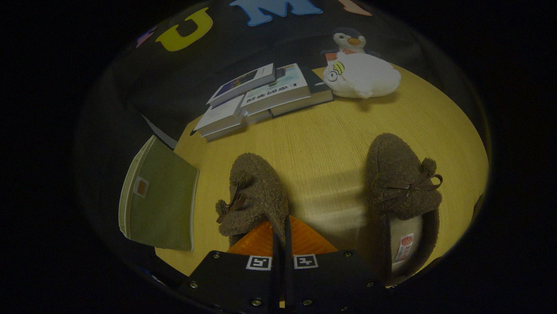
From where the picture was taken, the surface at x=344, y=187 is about 19.6 centimeters away.
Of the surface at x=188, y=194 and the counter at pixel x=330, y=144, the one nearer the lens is the counter at pixel x=330, y=144.
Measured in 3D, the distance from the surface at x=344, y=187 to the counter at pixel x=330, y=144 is 9.5 centimeters.
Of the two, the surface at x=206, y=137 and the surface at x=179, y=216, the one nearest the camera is the surface at x=179, y=216.
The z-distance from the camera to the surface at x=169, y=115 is 65.2 centimeters.
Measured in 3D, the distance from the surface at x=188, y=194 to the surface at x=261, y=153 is 21.7 centimeters.
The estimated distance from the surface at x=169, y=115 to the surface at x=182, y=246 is 87.7 centimeters.
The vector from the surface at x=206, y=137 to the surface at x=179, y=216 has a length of 28.7 centimeters.
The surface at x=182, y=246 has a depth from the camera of 20.0 centimeters.
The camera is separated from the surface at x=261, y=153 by 30.0 centimeters.
